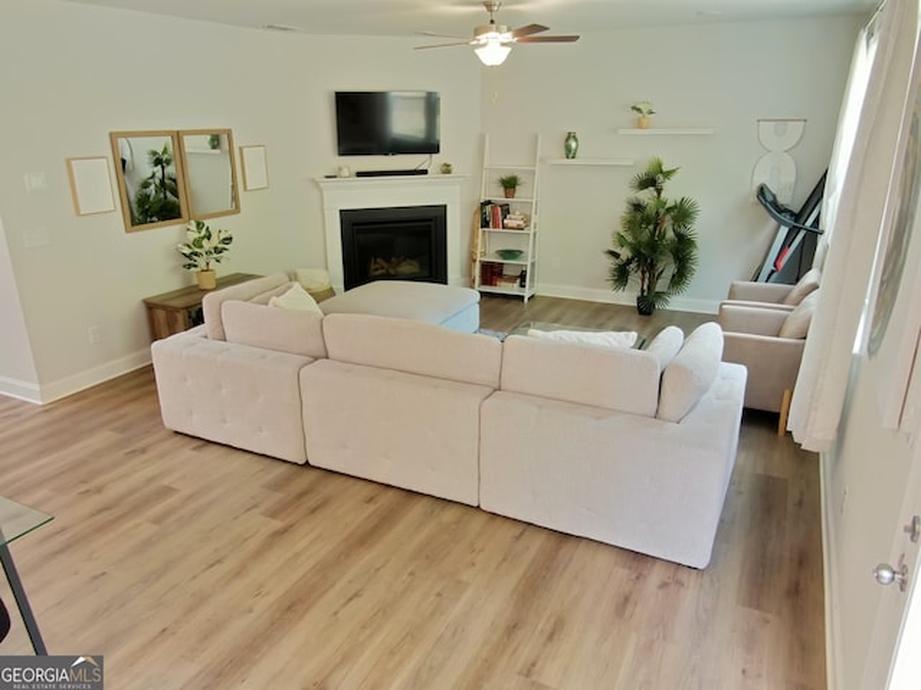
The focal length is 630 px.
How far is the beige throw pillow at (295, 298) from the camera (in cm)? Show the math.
Edges: (268, 303), (321, 311)
Real size ≈ 32.9 cm
Apparent size = √((321 − 268)² + (311 − 303)²) = 54 px
Depth = focal length × real size / apparent size = 630 × 32.9 / 54 = 383.8 cm
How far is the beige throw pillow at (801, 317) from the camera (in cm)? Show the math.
Edges: (816, 289), (800, 339)
Real size ≈ 32.9 cm
Apparent size = √((816 − 800)² + (339 − 289)²) = 52 px
Depth = focal length × real size / apparent size = 630 × 32.9 / 52 = 398.6 cm
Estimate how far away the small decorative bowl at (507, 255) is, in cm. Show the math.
Edges: (495, 252), (523, 252)
Real size ≈ 30.3 cm
Apparent size = 523 − 495 = 28 px
Depth = focal length × real size / apparent size = 630 × 30.3 / 28 = 681.8 cm
